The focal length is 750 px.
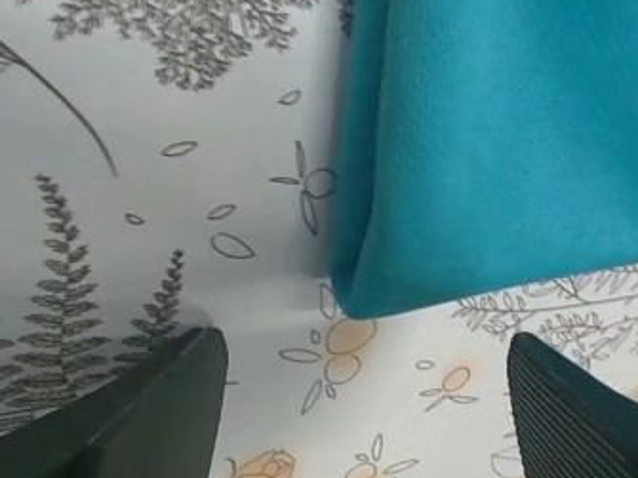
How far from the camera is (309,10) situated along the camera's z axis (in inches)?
4.98

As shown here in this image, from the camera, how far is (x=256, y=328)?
0.513ft

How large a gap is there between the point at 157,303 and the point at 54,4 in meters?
0.057

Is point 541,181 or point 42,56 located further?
point 541,181

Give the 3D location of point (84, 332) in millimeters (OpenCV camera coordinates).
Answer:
(-43, 17, 139)

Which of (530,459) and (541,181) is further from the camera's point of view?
(541,181)

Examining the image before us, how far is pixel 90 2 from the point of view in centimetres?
11.1

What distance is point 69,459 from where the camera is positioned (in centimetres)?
8.2

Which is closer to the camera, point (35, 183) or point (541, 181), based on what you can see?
point (35, 183)

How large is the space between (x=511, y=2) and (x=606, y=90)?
0.029 meters

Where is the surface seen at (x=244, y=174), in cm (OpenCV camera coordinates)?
(-1.3, -1.2, 13.7)

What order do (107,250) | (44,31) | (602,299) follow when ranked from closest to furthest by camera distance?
(44,31) → (107,250) → (602,299)

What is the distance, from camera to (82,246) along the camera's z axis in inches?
5.11

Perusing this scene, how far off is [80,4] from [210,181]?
0.121 feet

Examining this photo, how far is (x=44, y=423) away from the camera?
96 mm

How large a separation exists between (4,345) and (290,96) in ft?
0.217

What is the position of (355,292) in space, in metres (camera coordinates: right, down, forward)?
(0.007, 0.011, 0.147)

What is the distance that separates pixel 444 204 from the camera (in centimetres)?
13.8

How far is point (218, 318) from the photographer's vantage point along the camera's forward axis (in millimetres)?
151

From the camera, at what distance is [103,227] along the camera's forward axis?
0.130 metres

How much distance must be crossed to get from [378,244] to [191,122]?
4.0 cm

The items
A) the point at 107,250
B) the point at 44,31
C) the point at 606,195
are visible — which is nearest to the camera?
the point at 44,31

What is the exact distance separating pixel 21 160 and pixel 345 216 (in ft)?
0.197
